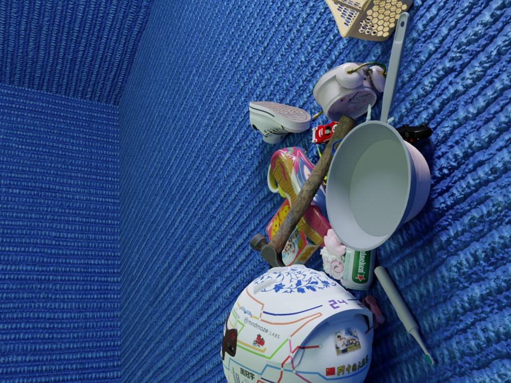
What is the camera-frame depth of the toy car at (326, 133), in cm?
103.5
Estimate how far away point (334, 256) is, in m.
0.909
